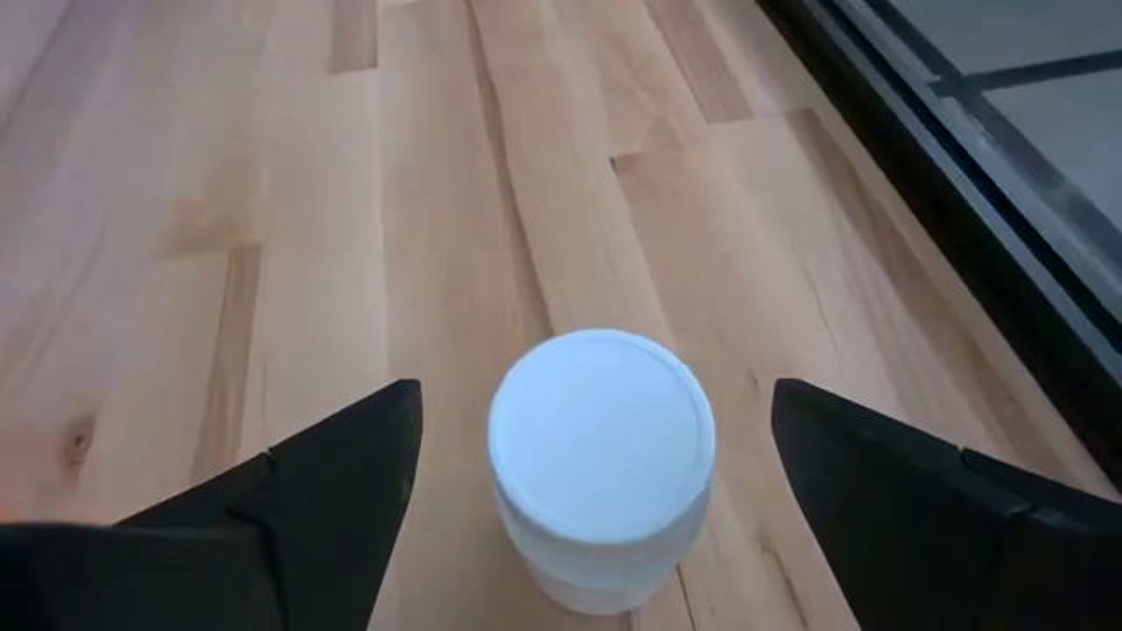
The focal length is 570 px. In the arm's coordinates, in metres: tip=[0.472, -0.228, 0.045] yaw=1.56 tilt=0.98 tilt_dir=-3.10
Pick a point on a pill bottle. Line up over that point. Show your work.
Pill bottle: pixel (602, 460)
Where the gripper would land: (611, 411)
Error right in the picture ≈ -0.003 m
Error up in the picture ≈ -0.017 m
Picture right, in the arm's axes = (cos(yaw), sin(yaw)) = (cos(1.56), sin(1.56)) = (0.011, 1.000)
Picture up, in the arm's axes = (-sin(yaw), cos(yaw)) = (-1.000, 0.011)
Move = error right × picture right + error up × picture up = -0.003 × (0.011, 1.000) + (-0.017) × (-1.000, 0.011) = (0.017, -0.003) m
New position = tip + move = (0.472, -0.228) + (0.017, -0.003) = (0.489, -0.231) m
Distance to move = √(0.017² + (-0.003)²) = 0.017 m
Lined up already (within 0.02 m)? 0.017 < 0.02, so yes
